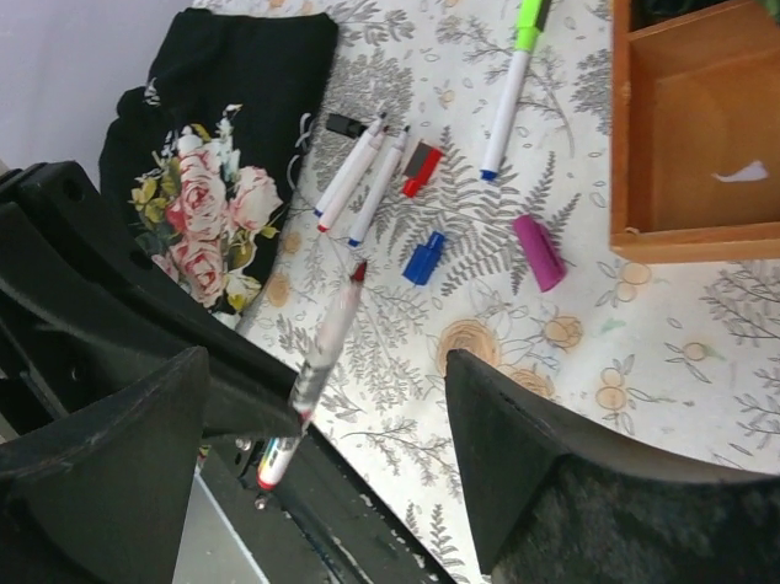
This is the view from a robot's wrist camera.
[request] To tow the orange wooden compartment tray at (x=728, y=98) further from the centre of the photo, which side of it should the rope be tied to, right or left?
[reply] right
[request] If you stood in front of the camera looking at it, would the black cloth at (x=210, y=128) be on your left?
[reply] no
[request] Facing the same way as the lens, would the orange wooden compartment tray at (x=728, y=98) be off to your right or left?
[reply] right
